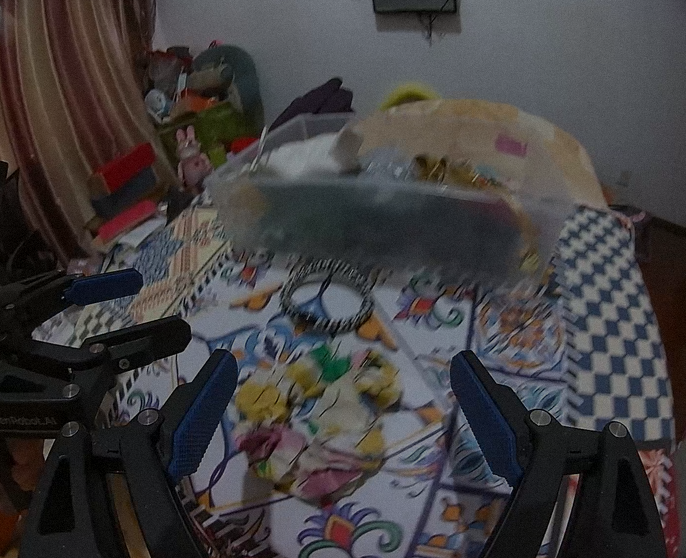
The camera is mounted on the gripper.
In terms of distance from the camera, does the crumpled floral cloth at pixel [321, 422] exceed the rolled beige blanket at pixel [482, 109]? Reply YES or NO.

NO

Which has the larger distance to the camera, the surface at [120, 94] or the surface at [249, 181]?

the surface at [120, 94]

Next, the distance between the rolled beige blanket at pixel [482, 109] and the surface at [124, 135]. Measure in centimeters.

about 179.6cm

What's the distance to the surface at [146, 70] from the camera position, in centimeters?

about 134.6cm

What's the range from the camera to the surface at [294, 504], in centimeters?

about 11.5cm

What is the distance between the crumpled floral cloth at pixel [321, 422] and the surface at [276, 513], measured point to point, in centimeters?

about 5.5cm

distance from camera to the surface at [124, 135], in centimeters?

about 128.3cm

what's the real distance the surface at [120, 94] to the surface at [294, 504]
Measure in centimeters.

about 201.1cm

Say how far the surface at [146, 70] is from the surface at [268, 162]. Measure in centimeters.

about 213.1cm

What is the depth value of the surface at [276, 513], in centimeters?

about 11.2cm

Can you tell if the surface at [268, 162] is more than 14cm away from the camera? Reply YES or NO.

YES

